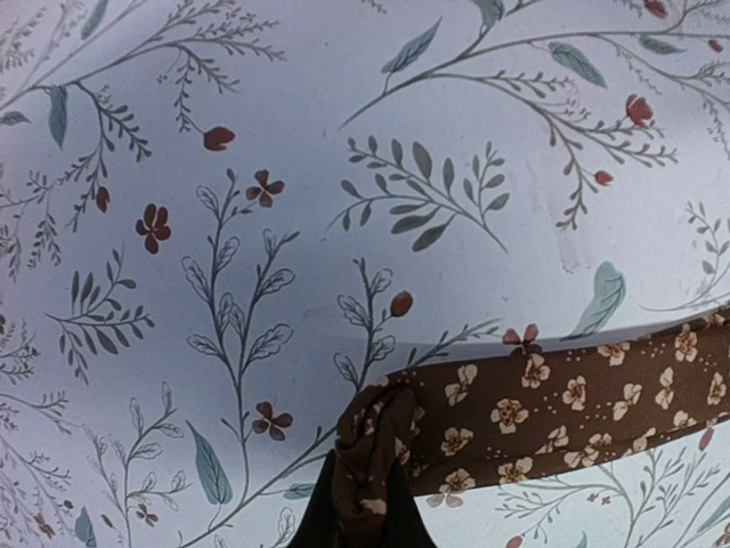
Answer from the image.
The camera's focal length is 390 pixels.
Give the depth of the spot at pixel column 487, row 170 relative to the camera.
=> 10.9 cm
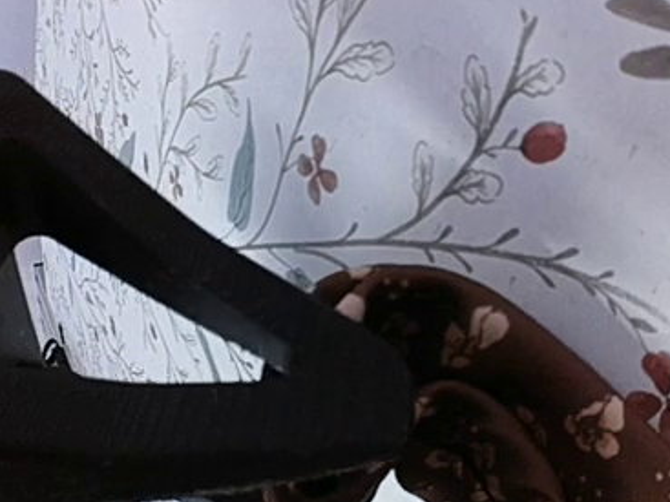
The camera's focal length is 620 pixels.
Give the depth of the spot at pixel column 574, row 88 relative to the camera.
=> 7.6 cm
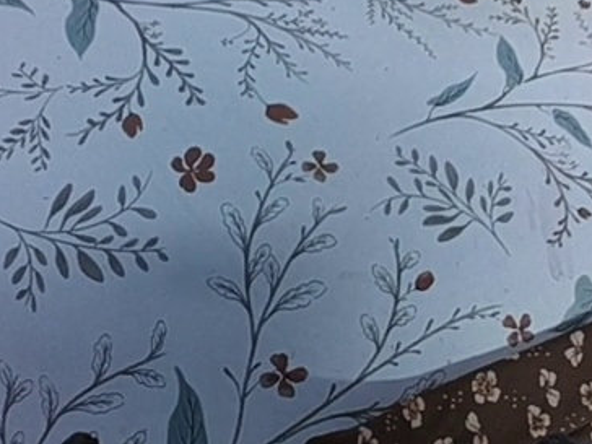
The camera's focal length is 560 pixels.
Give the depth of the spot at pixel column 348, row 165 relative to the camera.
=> 20.2 cm
